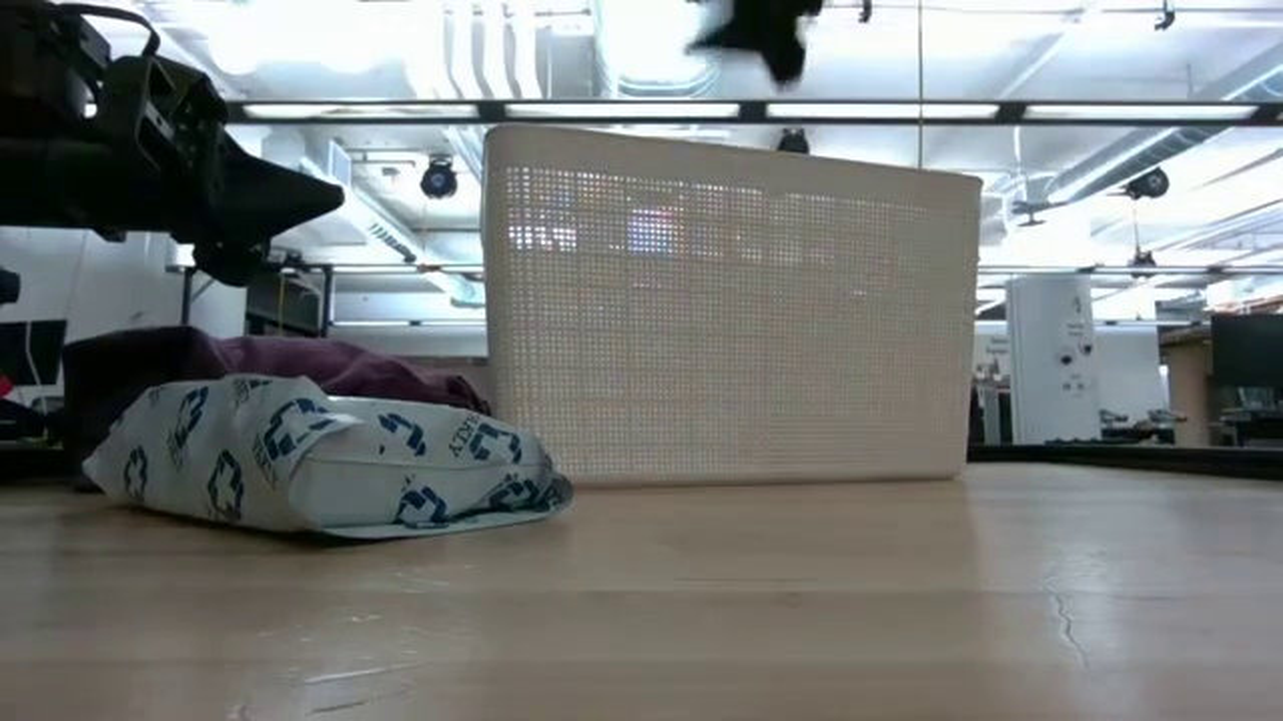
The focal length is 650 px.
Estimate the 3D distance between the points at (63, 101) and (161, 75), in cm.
10.9
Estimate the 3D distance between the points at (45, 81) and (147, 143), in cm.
10.0
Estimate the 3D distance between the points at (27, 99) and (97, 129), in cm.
12.4
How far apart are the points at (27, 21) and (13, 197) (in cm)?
10.7
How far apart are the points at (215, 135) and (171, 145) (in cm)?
2.8
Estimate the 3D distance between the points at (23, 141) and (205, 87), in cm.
10.2
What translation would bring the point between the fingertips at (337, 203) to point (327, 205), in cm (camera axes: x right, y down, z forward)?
-0.3, 0.3, -0.7
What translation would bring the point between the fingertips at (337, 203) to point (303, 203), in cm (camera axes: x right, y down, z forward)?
-1.5, 0.3, -1.4
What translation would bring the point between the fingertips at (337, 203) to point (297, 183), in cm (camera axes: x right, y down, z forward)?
-2.0, -1.0, -1.3
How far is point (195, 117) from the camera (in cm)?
43.0
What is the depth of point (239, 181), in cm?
41.3
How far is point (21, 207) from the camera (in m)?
0.39
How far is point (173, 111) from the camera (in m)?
0.41
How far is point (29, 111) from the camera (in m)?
0.39
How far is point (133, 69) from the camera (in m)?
0.34
